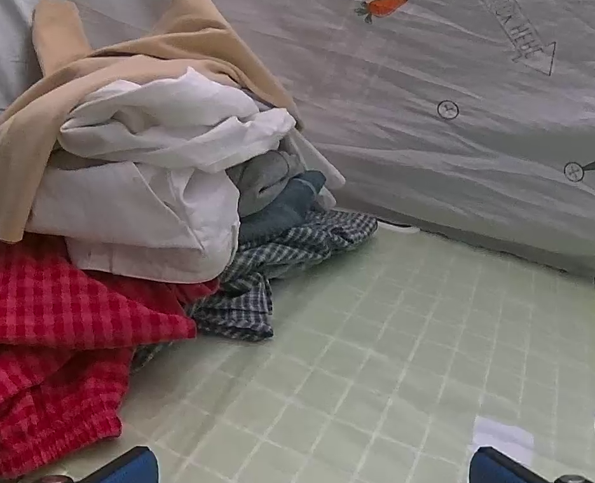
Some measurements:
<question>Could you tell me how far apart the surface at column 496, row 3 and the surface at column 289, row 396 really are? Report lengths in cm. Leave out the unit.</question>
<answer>54.6</answer>
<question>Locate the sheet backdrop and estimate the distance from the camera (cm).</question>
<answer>column 505, row 100, 57.4 cm</answer>
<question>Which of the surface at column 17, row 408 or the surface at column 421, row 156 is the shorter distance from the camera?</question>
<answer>surface at column 17, row 408</answer>
